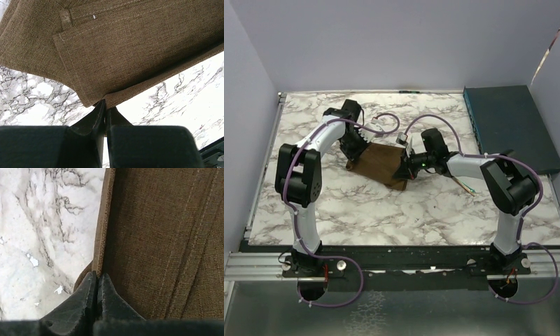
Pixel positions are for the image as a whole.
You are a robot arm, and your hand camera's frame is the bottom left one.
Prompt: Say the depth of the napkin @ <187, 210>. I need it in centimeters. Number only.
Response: 17.0

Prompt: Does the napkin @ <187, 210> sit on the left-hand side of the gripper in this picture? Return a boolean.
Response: false

